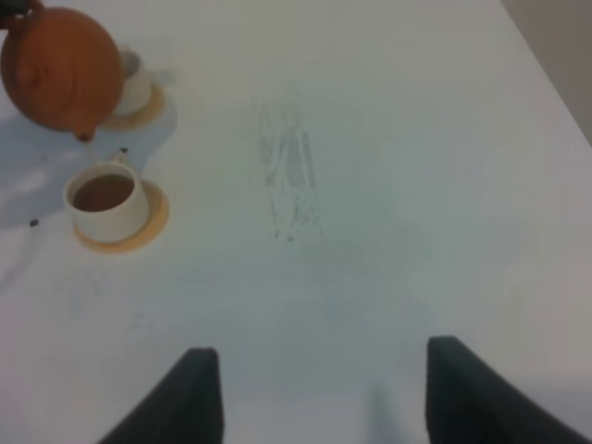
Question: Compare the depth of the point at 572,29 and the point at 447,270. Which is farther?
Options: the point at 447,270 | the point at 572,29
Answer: the point at 572,29

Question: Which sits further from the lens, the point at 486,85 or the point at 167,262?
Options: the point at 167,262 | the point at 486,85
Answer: the point at 486,85

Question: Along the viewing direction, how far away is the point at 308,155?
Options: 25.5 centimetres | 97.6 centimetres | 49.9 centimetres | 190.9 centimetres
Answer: 49.9 centimetres

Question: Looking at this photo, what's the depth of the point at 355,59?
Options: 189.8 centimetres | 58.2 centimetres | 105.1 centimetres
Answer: 58.2 centimetres

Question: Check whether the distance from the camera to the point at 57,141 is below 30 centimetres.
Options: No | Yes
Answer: No

